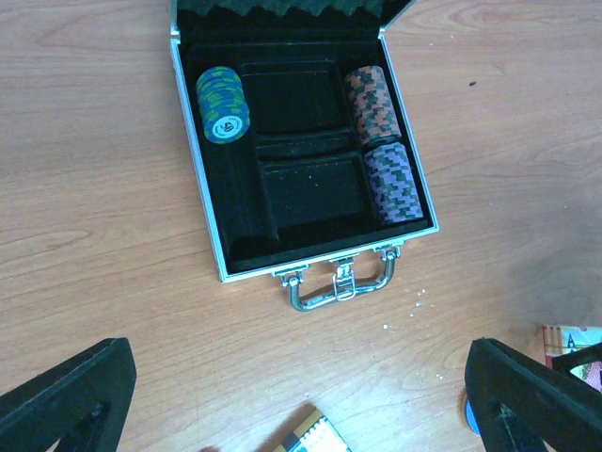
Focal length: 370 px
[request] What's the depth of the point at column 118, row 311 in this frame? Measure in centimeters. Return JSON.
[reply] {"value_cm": 28.1}
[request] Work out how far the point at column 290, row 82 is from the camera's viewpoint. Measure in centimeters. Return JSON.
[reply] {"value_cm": 34.8}
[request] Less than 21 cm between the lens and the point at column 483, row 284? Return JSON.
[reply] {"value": false}
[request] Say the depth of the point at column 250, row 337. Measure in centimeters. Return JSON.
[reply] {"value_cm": 30.7}
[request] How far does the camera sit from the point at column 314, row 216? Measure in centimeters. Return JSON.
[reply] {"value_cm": 33.6}
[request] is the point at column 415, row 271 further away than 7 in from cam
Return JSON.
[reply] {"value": true}
